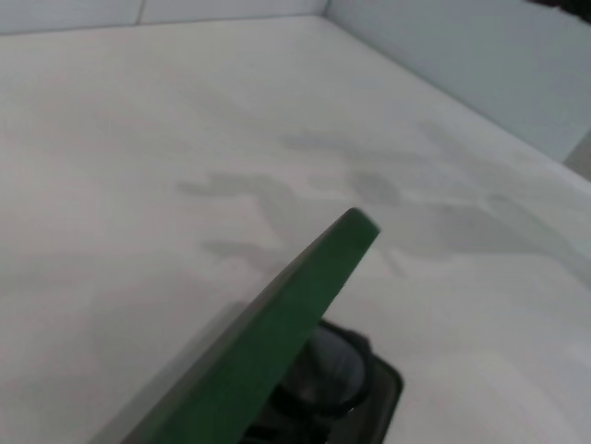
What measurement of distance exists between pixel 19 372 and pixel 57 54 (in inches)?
10.35

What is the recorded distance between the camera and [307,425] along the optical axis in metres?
0.239

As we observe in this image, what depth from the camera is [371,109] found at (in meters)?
0.586

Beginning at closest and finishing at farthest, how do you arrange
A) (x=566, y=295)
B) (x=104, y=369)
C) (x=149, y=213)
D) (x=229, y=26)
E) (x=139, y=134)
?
(x=104, y=369), (x=149, y=213), (x=139, y=134), (x=566, y=295), (x=229, y=26)

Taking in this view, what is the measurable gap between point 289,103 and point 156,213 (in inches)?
9.22

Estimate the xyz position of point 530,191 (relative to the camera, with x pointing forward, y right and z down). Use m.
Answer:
(0.597, 0.254, -0.035)

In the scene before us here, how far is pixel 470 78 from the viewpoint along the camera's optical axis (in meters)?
0.712

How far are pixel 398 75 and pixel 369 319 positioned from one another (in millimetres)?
476

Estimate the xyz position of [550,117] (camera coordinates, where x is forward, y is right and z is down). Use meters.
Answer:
(0.687, 0.316, -0.130)

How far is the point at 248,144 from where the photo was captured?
41.8 cm

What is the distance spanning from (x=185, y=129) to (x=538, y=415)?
28.6cm

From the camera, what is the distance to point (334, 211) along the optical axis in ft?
1.302

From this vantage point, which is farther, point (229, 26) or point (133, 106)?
point (229, 26)

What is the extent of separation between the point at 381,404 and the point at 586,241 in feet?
1.244

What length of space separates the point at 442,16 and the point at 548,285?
39.6 cm

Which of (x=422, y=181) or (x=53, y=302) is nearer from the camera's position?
(x=53, y=302)

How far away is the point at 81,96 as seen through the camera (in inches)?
14.62

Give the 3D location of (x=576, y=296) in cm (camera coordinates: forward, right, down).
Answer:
(45.4, 23.0, 5.7)

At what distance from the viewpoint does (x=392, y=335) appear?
0.318 metres

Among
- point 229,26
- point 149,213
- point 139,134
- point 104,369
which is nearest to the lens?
point 104,369

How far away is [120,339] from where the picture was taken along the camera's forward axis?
0.789 ft

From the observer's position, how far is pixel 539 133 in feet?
2.297

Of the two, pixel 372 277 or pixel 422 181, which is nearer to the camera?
pixel 372 277
